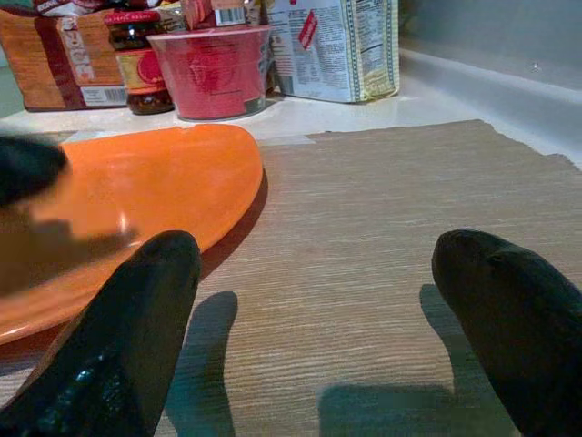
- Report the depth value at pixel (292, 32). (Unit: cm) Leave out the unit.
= 42
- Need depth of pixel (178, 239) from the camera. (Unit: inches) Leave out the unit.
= 4
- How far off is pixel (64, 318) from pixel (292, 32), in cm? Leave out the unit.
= 40
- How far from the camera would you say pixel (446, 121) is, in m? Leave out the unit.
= 0.32
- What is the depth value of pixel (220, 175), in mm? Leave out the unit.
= 222
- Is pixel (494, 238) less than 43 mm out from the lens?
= no
